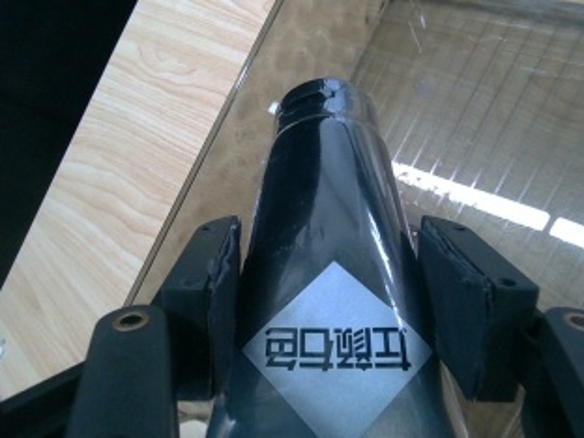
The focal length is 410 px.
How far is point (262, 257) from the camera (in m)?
0.094
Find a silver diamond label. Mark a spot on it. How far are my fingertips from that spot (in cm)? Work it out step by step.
Where the fingertips would meet: at (327, 247), depth ≈ 11.2 cm
Silver diamond label: at (337, 352), depth ≈ 7.9 cm
Forward = object depth - fingertip depth = 7.9 - 11.2 = -3.3 cm
Right of the fingertips ≈ 0.0 cm
Down from the fingertips ≈ 1.9 cm
Straight-line distance = √(forward² + right² + down²) = √((-3.3)² + 0.0² + 1.9²) = 3.8 cm
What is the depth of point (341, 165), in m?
0.104
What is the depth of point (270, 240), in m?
0.096
